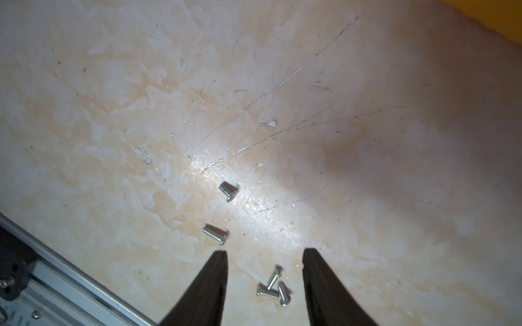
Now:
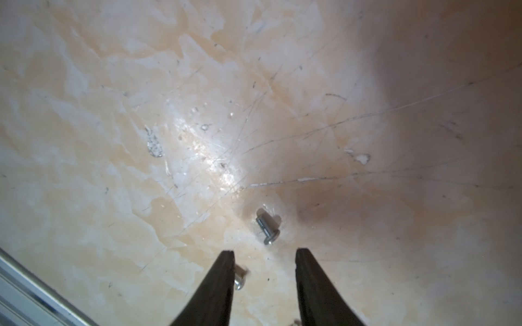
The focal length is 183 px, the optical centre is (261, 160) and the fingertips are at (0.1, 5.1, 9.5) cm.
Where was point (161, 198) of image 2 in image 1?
[158, 192]
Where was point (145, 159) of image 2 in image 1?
[143, 167]
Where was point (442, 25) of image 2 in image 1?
[284, 29]
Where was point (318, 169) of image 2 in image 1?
[248, 140]
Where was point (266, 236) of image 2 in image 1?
[227, 196]
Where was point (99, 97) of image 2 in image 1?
[110, 137]
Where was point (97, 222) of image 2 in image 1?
[123, 222]
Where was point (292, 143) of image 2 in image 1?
[226, 128]
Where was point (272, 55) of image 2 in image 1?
[197, 80]
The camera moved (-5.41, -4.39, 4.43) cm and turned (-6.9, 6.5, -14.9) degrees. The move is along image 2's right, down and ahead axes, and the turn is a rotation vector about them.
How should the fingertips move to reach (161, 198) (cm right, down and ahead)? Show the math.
In image 1: (158, 192)
Lens distortion: small
Corrected for the turn = (158, 192) rotated by (6.9, -6.5, 14.9) degrees = (127, 139)
Disparity in y = 139 - 198 = -59 px
Pixels from centre = 139 - 160 = -21 px
Depth = (focal length * move down - pixels from centre * move ahead) / disparity = (183 * (-4.39) - (-21) * 4.43) / (-59) = (-803.37 - (-93.03)) / (-59) = -710.34 / (-59) = 12.0 cm
Right of the camera ~ -6.6 cm
Down from the camera ~ 2.3 cm
Offset = (right, down, depth) - fingertips = (-6.6, 2.3, 12.0) - (0.1, 5.1, 9.5) = (-6.7, -2.8, 2.5) cm
Is that point where the fingertips would close? no
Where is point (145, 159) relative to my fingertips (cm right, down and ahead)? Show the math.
In image 1: (143, 167)
Lens distortion: small
Corrected for the turn = (143, 167) rotated by (6.9, -6.5, 14.9) degrees = (115, 108)
Disparity in y = 108 - 159 = -51 px
Pixels from centre = 108 - 160 = -52 px
Depth = (focal length * move down - pixels from centre * move ahead) / disparity = (183 * (-4.39) - (-52) * 4.43) / (-51) = (-803.37 - (-230.36)) / (-51) = -573.01 / (-51) = 11.2 cm
Right of the camera = (x - centre x) * depth / focal length = (145 - 261) * 11.2 / 183 = -7.1 cm
Down from the camera = (y - centre y) * depth / focal length = (159 - 160) * 11.2 / 183 = -0.1 cm
Offset = (right, down, depth) - fingertips = (-7.1, -0.1, 11.2) - (0.1, 5.1, 9.5) = (-7.2, -5.2, 1.7) cm
Is that point where the fingertips would close? no
